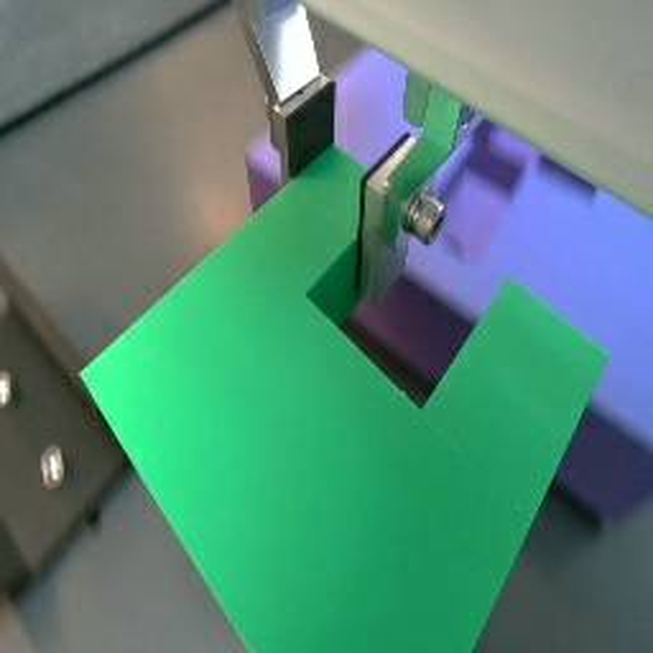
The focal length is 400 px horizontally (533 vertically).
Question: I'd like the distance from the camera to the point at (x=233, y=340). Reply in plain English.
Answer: The point at (x=233, y=340) sits about 11.3 centimetres away.

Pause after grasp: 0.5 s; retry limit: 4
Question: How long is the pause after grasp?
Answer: The pause after grasp is 0.5 s.

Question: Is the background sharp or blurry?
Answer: Blurry

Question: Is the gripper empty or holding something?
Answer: The gripper is holding a green, notched piece.

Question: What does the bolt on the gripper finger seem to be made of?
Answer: Shiny metal

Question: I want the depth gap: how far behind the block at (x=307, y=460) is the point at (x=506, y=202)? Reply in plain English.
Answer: 14.8 centimetres, approximately.

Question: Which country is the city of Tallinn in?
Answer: Estonia

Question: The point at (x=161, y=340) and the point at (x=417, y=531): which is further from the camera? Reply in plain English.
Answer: My answer is the point at (x=161, y=340).

